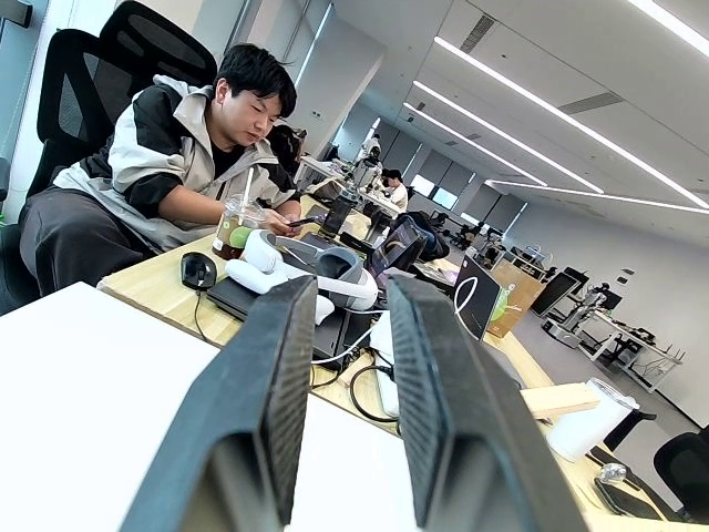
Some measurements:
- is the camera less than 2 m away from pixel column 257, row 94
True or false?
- True
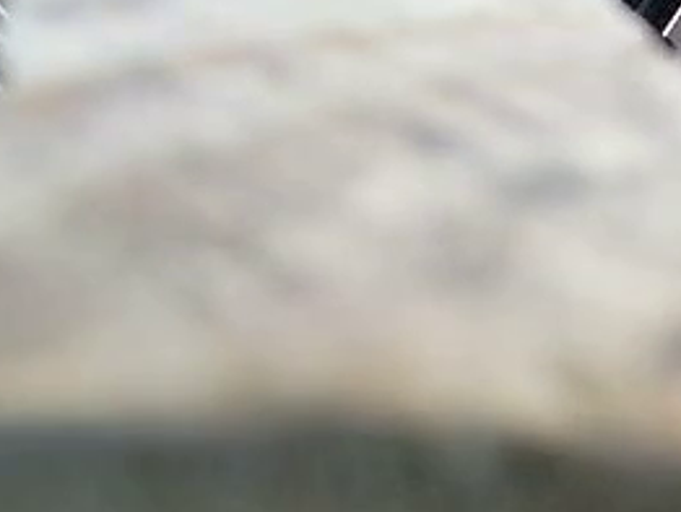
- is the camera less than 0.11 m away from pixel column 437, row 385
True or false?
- True
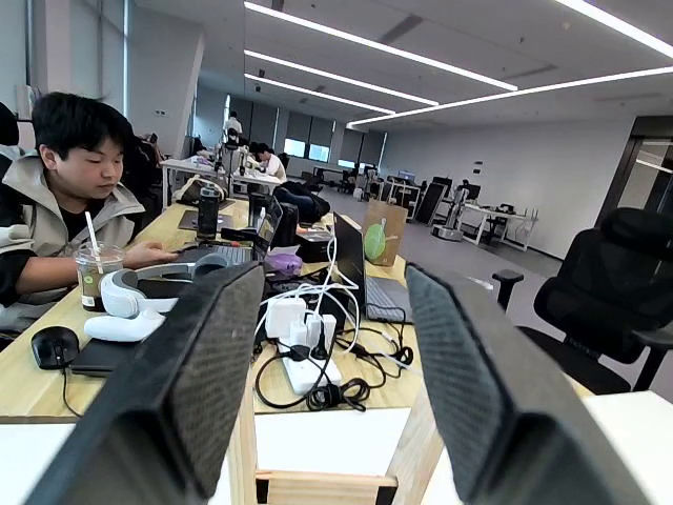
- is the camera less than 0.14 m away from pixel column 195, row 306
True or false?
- True
